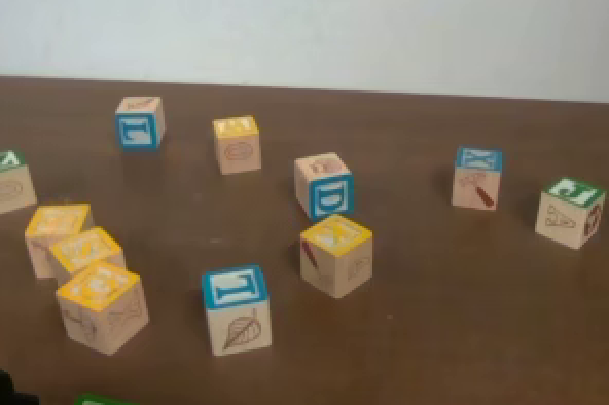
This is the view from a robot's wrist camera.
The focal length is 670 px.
> Across, is the block at (338, 239) bigger than 5.4 centimetres? Write 1 for yes and 0 for no.
0
> Along the viewing direction, how far away is the block at (338, 239)? (in cm)
36.9
